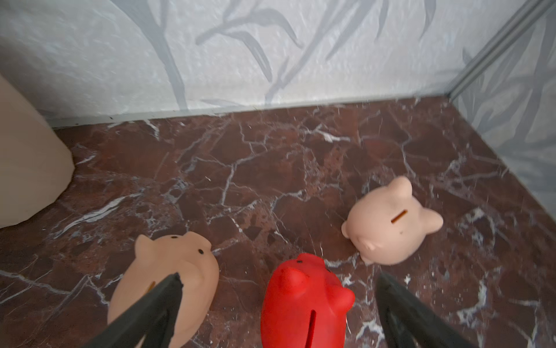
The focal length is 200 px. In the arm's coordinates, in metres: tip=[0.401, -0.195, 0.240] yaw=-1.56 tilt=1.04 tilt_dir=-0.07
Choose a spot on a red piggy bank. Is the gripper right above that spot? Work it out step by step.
Red piggy bank: at (307, 303)
Going straight down, the gripper lands at: (255, 298)
Gap right in the image: about 0.052 m
Gap up in the image: about -0.008 m
Image right, in the arm's axes = (cos(yaw), sin(yaw)) = (cos(-1.56), sin(-1.56)) = (0.011, -1.000)
Image up, in the arm's axes = (-sin(yaw), cos(yaw)) = (1.000, 0.011)
Move = gap right * image right + gap up * image up = 0.052 * (0.011, -1.000) + (-0.008) * (1.000, 0.011) = (-0.007, -0.052) m
Goal = tip + move = (0.401, -0.195) + (-0.007, -0.052) = (0.394, -0.247) m
Length of the move = sqrt((-0.007)^2 + (-0.052)^2) = 0.052 m
Lined up (within 0.02 m)? 0.052 >= 0.02, so no
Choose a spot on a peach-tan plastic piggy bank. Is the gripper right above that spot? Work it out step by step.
Peach-tan plastic piggy bank: at (387, 226)
Going straight down, the gripper lands at: (255, 298)
Gap right in the image: about 0.170 m
Gap up in the image: about 0.076 m
Image right, in the arm's axes = (cos(yaw), sin(yaw)) = (cos(-1.56), sin(-1.56)) = (0.011, -1.000)
Image up, in the arm's axes = (-sin(yaw), cos(yaw)) = (1.000, 0.011)
Move = gap right * image right + gap up * image up = 0.170 * (0.011, -1.000) + 0.076 * (1.000, 0.011) = (0.078, -0.169) m
Goal = tip + move = (0.401, -0.195) + (0.078, -0.169) = (0.479, -0.364) m
Length of the move = sqrt(0.078^2 + (-0.169)^2) = 0.186 m
Lined up (within 0.02 m)? 0.186 >= 0.02, so no
